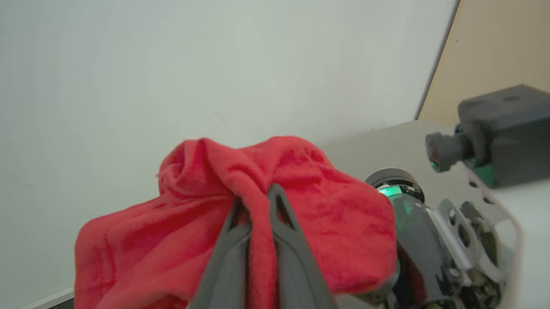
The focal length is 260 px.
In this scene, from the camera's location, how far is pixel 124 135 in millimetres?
497

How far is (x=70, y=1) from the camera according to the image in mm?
377

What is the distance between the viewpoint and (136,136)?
51.5cm

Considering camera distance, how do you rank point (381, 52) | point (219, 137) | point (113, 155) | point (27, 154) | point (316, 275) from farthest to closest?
point (381, 52)
point (219, 137)
point (113, 155)
point (27, 154)
point (316, 275)

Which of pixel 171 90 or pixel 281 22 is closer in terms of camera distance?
pixel 171 90

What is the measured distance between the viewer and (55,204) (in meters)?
0.441

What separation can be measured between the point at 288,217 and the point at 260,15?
0.657 metres

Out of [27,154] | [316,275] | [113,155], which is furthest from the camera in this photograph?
[113,155]

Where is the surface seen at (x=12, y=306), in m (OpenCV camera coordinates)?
(-0.534, 0.309, 0.429)

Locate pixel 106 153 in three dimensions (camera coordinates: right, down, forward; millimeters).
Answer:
(-337, -2, 483)

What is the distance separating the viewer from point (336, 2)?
80.3 cm

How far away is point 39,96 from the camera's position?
38.3cm

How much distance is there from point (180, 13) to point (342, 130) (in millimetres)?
771

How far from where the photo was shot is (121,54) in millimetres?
450

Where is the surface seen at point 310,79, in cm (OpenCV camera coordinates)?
(11.3, -24.1, 84.5)

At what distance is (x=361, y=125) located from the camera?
1.197 metres

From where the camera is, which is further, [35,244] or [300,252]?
[35,244]

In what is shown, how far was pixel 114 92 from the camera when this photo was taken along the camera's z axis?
0.461 m

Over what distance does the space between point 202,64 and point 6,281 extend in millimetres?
593

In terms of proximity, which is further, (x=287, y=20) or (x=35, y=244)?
(x=287, y=20)

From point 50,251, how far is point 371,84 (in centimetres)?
118.6

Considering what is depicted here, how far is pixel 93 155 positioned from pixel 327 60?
72.8 cm

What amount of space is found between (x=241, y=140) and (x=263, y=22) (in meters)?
0.305
